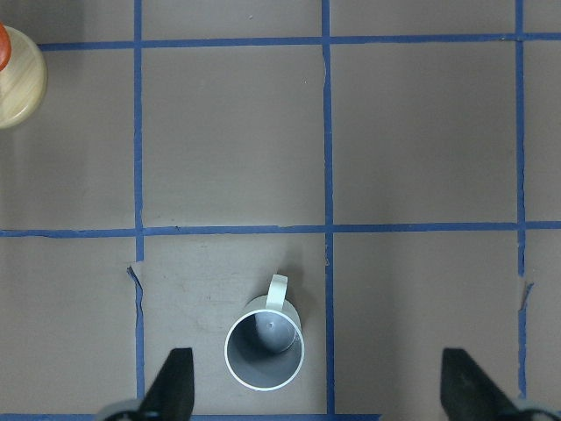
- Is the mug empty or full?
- The mug looks empty.
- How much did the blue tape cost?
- Can't tell from the photo.
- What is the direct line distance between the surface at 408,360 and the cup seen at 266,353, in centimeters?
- 18.1cm
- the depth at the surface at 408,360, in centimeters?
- 51.4cm
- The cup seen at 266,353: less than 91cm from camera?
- yep
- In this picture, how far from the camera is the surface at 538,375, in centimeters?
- 51.0cm
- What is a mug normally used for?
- It is normally used for drinking beverages such as coffee or tea.
